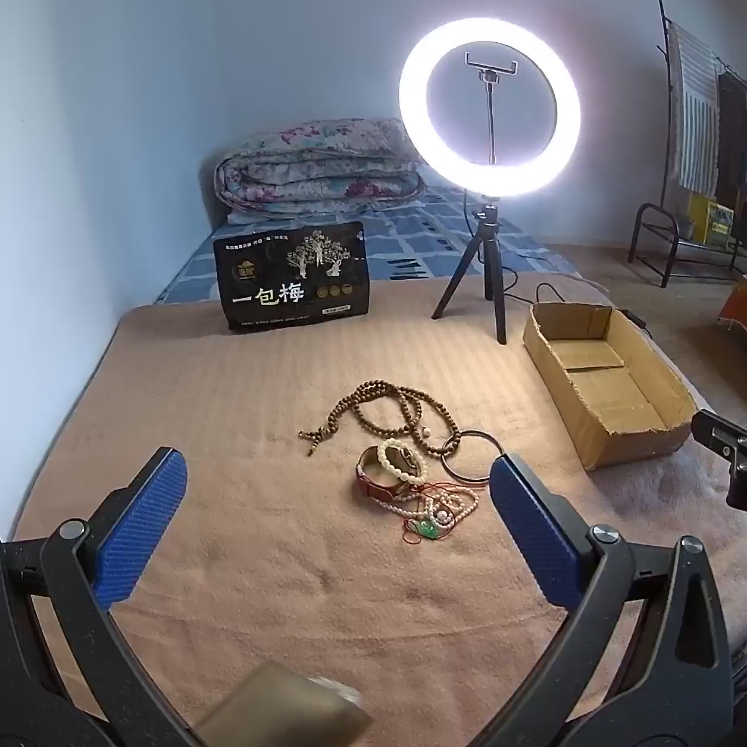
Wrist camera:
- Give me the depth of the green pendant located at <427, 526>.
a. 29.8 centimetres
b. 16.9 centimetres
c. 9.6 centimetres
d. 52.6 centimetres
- a.
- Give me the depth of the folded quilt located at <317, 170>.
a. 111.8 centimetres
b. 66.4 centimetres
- a.
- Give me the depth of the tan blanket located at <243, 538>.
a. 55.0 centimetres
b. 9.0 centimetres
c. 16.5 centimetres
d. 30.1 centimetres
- d.
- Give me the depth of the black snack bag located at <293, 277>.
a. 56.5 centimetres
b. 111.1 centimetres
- a.
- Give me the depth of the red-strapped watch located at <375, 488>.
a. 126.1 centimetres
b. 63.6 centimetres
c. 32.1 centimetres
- c.
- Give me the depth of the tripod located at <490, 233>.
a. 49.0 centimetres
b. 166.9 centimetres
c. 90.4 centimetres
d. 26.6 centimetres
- a.
